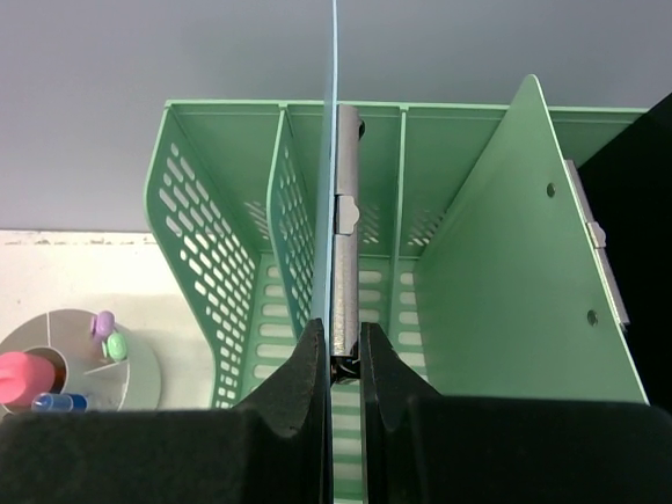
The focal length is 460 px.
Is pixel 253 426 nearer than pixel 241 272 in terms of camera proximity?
Yes

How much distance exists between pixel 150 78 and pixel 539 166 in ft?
0.928

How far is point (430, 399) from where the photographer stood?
35 millimetres

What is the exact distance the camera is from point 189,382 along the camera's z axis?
510 millimetres

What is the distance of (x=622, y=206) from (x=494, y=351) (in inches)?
5.18

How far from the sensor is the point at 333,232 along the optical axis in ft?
0.447

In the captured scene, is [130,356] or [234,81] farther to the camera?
[130,356]

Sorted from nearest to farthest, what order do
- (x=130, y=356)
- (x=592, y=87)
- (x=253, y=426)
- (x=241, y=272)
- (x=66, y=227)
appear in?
(x=253, y=426)
(x=592, y=87)
(x=130, y=356)
(x=241, y=272)
(x=66, y=227)

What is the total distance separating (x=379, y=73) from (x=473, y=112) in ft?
0.247

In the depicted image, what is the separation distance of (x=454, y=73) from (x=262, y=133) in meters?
0.144

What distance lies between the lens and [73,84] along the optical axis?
1.172 feet

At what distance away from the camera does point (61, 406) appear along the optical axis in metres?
0.368

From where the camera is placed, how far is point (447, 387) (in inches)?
16.92

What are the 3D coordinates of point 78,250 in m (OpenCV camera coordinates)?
(-0.329, -0.001, 0.587)

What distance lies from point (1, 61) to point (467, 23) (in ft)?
1.095

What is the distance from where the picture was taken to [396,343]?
507 mm

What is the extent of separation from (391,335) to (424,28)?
12.18 inches

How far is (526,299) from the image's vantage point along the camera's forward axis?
0.911 ft

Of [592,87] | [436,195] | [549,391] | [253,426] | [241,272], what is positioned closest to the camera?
[253,426]

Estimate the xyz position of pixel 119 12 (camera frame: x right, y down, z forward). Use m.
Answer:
(-0.139, -0.154, 0.297)

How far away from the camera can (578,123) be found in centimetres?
29.8

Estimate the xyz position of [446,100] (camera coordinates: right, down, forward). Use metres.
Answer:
(0.084, -0.115, 0.346)

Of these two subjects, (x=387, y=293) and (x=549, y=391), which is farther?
(x=387, y=293)
